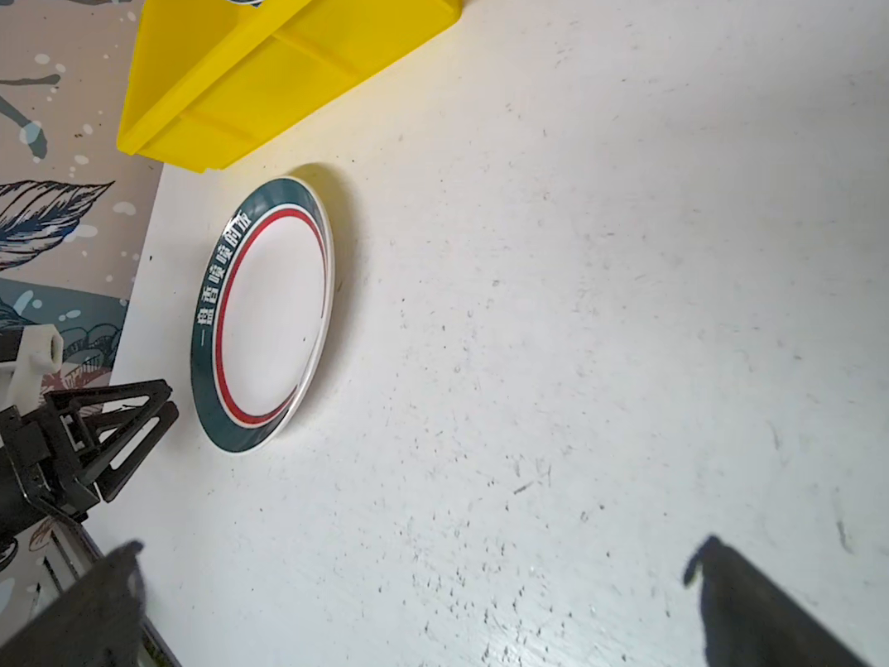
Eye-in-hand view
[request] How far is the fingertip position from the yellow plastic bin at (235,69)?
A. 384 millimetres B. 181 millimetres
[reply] A
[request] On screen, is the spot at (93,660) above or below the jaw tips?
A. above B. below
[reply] B
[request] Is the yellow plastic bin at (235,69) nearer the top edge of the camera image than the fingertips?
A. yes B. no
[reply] A
